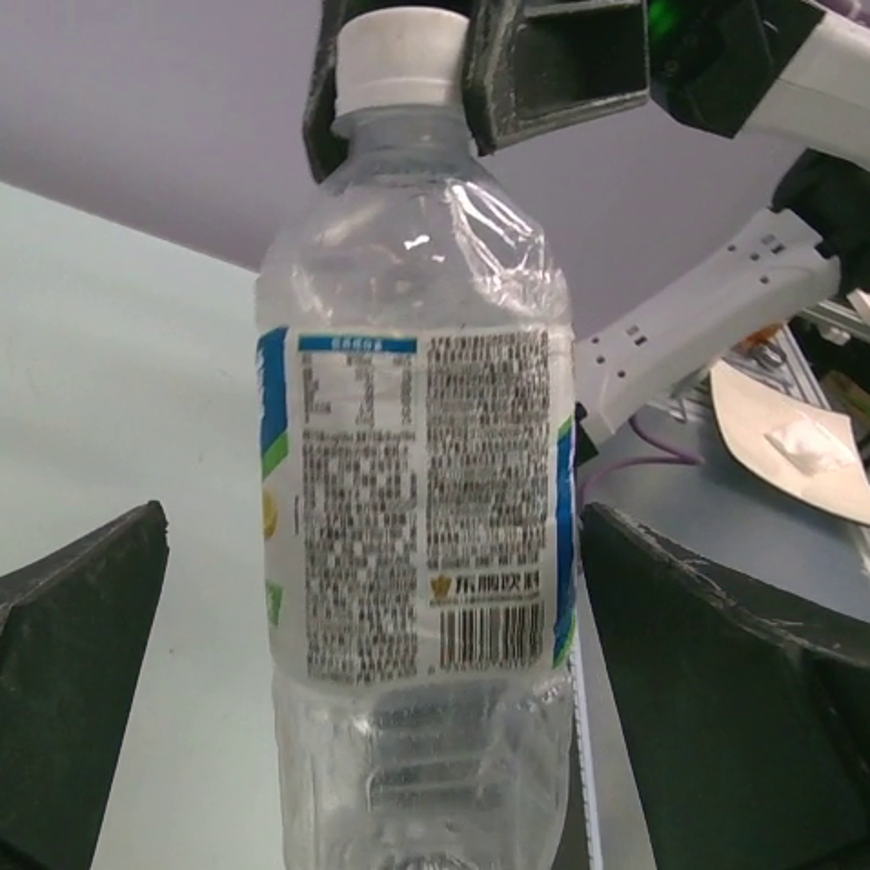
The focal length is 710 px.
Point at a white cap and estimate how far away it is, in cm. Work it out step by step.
Position in the image: (399, 55)
Endpoints: (337, 61), (461, 61)
Size in the image = 461 - 337 = 124 px
Physical size: about 2.6 cm
Distance from the camera = focal length * physical size / size in the image = 710 * 2.6 / 124 = 14.9 cm
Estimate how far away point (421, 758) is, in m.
0.136
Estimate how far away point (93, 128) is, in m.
0.737
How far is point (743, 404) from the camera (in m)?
0.890
